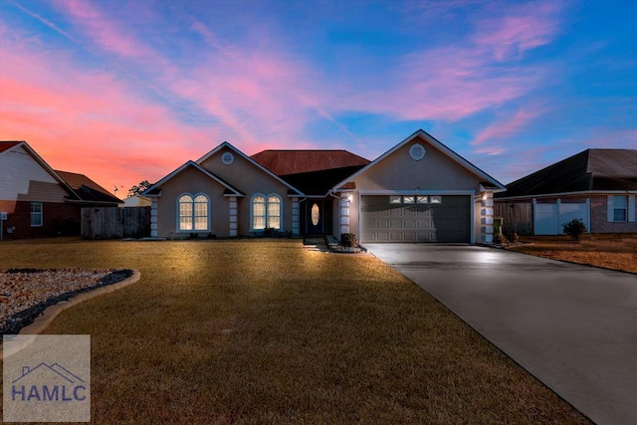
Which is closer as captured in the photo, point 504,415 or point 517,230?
point 504,415

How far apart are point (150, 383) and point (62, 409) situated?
29.3 inches

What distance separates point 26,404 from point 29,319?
290cm

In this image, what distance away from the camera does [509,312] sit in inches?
228

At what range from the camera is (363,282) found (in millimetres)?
8133

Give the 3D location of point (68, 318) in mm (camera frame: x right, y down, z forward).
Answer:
(-4229, 1782, 5418)

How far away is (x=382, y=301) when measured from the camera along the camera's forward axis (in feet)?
21.0

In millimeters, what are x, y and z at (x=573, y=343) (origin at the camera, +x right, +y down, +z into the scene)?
(3523, 1813, 4426)

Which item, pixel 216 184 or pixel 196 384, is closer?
pixel 196 384

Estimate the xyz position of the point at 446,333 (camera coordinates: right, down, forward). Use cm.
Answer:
(189, 179, 473)

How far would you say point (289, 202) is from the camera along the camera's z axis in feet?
72.0

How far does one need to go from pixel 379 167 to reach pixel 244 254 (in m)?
8.56

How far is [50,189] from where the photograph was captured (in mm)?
24812

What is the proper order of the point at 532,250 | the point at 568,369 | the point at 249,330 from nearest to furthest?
1. the point at 568,369
2. the point at 249,330
3. the point at 532,250

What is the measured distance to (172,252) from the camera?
1427 cm

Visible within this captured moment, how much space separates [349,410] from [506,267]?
9.51 m

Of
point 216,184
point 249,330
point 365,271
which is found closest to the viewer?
point 249,330

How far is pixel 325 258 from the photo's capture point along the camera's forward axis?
12289 mm

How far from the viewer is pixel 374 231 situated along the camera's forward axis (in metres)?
17.4

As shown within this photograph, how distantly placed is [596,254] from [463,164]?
697 cm

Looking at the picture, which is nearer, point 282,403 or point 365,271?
point 282,403

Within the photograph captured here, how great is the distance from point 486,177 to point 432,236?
4.23 metres

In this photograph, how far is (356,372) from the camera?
3613 millimetres
